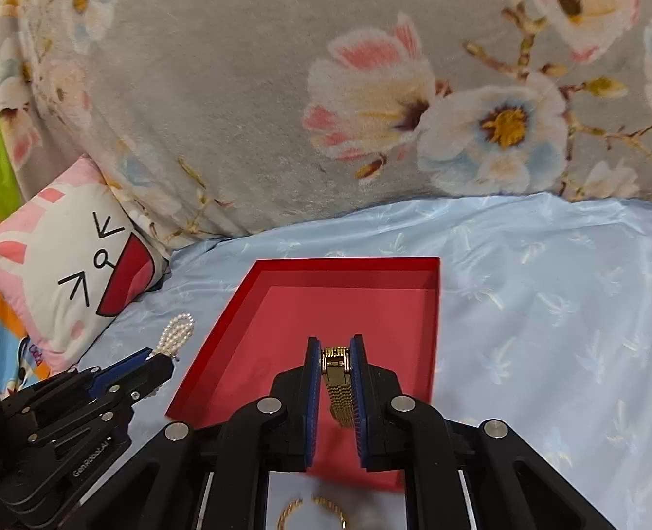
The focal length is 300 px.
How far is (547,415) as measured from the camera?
0.611 feet

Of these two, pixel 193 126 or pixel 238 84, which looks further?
pixel 193 126

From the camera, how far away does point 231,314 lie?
0.36 metres

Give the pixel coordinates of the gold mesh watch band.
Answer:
(338,383)

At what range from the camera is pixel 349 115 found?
0.35 m

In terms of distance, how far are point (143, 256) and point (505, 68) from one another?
709 mm

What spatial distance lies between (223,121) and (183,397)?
0.36 m

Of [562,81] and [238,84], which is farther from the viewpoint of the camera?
[238,84]

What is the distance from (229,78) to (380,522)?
50.4cm

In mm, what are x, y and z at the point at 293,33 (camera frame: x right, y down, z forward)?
(-40, -267, 272)

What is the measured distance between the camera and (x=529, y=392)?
0.691ft

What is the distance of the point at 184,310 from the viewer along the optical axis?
0.44m

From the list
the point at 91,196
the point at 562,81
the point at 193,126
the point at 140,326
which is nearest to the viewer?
the point at 562,81

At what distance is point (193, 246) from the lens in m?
0.58

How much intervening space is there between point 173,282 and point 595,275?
645 mm

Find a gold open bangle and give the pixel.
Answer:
[312,529]

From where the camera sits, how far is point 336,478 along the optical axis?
0.21m

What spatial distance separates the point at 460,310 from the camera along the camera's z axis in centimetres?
30.9

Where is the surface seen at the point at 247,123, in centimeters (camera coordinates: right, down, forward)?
(-11.1, -19.8, 38.1)
